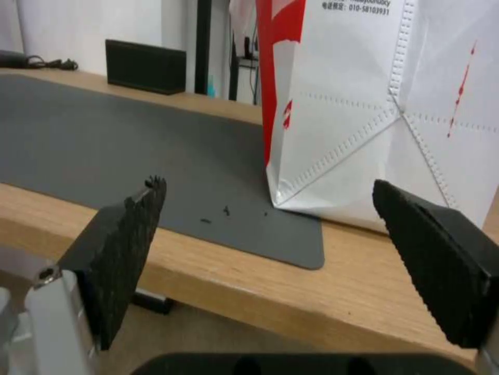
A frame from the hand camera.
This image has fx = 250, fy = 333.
### What's the depth to point (225, 18)?
50.6 in

### What's the depth to the bag at (374, 104)?
9.2 in

### What's the depth to point (26, 168)?
11.1 in

